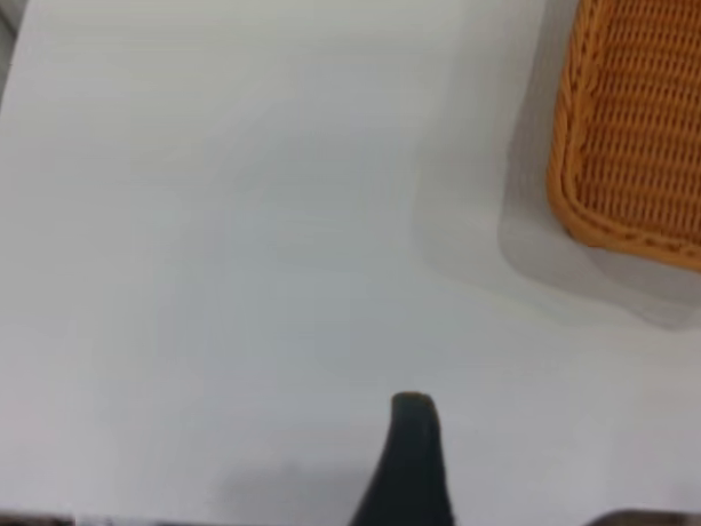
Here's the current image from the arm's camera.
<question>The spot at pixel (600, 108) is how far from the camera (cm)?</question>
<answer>50.0cm.</answer>
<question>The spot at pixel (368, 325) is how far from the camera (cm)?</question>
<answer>47.7cm.</answer>
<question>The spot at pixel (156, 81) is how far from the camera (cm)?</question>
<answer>53.3cm.</answer>
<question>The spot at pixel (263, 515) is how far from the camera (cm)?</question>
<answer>44.4cm.</answer>
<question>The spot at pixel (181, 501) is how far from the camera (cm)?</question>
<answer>44.8cm.</answer>
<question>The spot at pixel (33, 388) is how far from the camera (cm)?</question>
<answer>47.1cm.</answer>
